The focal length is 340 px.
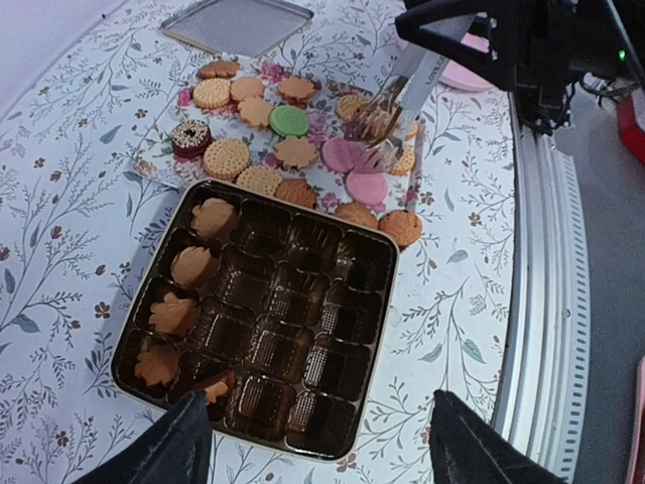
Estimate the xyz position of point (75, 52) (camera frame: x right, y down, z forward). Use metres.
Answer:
(-0.386, -0.292, 0.394)

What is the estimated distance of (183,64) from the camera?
15.90 inches

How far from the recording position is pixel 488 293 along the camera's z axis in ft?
1.08

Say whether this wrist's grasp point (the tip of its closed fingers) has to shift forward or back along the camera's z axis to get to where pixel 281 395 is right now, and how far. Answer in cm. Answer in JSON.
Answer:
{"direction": "forward", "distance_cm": 15.7}

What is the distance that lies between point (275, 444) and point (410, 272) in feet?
0.66

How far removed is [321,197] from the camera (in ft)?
1.12

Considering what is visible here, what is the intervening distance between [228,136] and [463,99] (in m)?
0.35

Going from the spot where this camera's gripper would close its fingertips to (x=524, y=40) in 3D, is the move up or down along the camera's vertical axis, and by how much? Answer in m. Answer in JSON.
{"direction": "up", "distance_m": 0.151}

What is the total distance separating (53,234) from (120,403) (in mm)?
184

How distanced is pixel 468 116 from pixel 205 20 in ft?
1.41

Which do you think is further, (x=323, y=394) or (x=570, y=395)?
(x=570, y=395)

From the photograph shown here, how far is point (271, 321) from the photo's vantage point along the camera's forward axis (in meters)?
0.28

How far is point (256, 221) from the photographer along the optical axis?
0.956ft

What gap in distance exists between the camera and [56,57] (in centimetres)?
38.7

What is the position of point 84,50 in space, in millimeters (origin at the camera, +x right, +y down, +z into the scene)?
(-369, -293, 398)

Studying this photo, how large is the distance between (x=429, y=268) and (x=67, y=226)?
37.5 cm

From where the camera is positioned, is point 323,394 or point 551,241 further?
point 551,241

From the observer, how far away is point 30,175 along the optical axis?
0.30 meters

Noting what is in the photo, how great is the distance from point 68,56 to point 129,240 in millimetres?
371

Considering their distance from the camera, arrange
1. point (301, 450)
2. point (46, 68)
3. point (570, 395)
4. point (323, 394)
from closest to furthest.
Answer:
point (301, 450) < point (323, 394) < point (570, 395) < point (46, 68)

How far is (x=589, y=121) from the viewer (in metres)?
0.53

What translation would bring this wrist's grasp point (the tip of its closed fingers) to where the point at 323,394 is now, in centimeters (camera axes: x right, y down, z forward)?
(0.2, 6.2, 13.7)

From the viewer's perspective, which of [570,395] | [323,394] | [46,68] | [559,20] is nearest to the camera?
[559,20]

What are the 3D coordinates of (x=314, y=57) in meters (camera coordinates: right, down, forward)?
(-0.006, -0.253, 0.442)

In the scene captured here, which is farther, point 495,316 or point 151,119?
point 151,119

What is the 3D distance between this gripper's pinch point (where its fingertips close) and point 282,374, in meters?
0.18

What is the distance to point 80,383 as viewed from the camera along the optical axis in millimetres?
233
